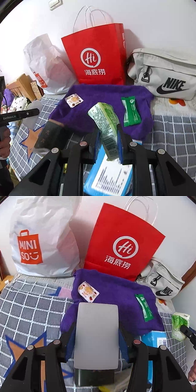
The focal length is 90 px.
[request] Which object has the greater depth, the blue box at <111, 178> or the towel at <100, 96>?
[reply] Of the blue box at <111, 178> and the towel at <100, 96>, the one farther from the camera is the towel.
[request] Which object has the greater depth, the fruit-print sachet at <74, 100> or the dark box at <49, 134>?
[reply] Of the fruit-print sachet at <74, 100> and the dark box at <49, 134>, the one farther from the camera is the fruit-print sachet.
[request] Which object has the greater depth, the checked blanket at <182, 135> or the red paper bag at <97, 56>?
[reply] Of the checked blanket at <182, 135> and the red paper bag at <97, 56>, the one farther from the camera is the red paper bag.
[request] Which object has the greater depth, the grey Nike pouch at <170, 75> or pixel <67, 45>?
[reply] Of the grey Nike pouch at <170, 75> and pixel <67, 45>, the one farther from the camera is pixel <67, 45>.
